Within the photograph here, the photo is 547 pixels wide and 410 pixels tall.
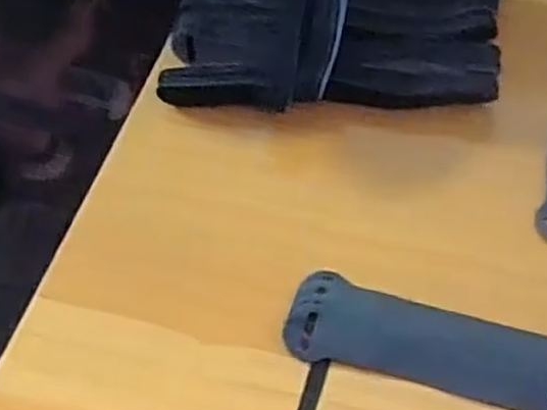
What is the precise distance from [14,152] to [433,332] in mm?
676

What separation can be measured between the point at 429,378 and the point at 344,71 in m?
0.20

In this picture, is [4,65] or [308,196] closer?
[308,196]

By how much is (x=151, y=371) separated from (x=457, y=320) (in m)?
0.15

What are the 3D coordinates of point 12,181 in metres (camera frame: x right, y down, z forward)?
(-0.289, -0.029, 0.934)

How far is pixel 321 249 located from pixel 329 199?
3.2cm

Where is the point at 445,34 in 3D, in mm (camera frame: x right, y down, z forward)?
(109, -109, 474)

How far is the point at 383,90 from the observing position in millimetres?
468

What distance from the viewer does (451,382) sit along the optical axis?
1.222 ft

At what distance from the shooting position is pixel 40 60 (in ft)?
3.13

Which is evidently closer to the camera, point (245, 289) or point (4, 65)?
point (245, 289)

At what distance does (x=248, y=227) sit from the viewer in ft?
1.46

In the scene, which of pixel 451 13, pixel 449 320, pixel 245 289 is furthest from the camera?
pixel 451 13

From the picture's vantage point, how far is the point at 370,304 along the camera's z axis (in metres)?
0.40

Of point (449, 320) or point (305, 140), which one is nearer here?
point (449, 320)

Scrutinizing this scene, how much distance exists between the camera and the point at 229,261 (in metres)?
0.44

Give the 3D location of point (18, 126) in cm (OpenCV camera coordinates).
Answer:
(-28.6, -9.1, 93.9)

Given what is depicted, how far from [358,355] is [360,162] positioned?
122 millimetres

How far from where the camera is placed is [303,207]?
0.45 m

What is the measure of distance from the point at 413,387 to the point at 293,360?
61mm

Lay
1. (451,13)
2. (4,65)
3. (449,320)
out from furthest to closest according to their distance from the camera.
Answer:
1. (4,65)
2. (451,13)
3. (449,320)

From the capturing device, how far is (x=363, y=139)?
461mm

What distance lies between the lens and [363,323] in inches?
15.41
